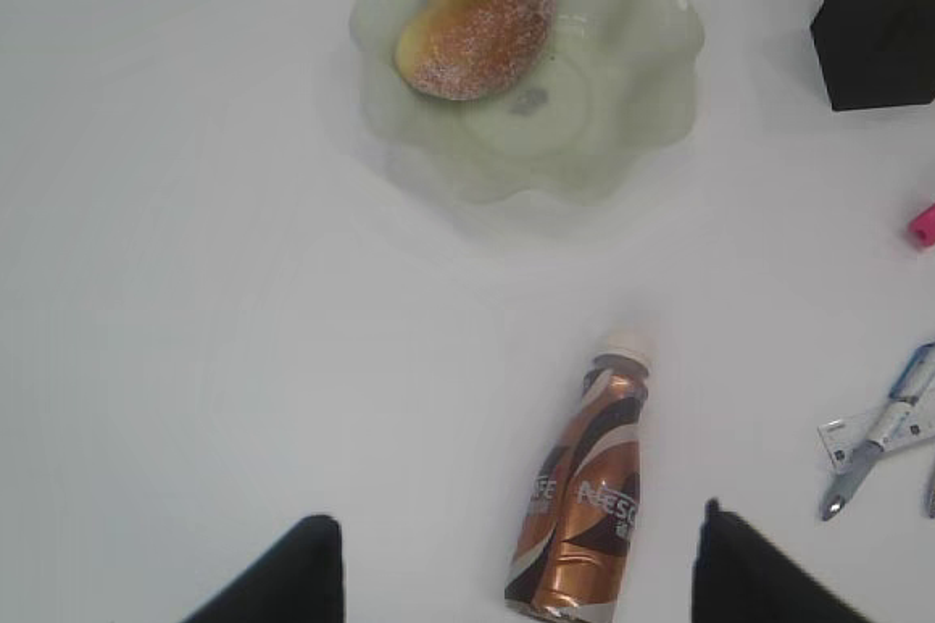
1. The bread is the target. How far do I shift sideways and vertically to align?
left by 1.1 inches, then up by 3.0 inches
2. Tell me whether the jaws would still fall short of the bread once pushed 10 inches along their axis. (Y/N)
Y
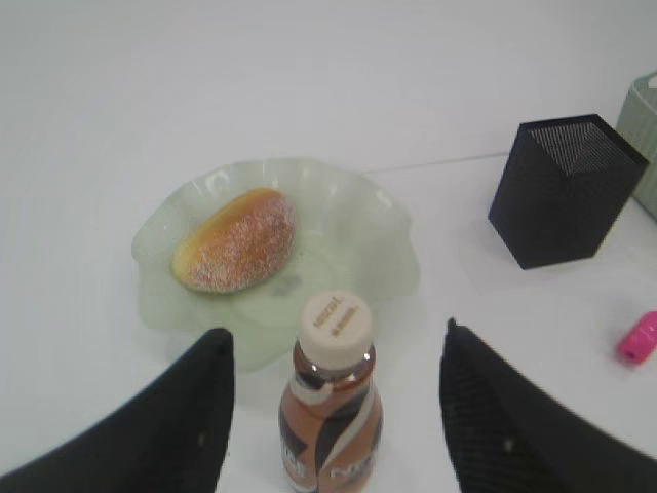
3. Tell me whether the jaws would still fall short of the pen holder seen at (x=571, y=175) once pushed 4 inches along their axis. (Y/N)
Y
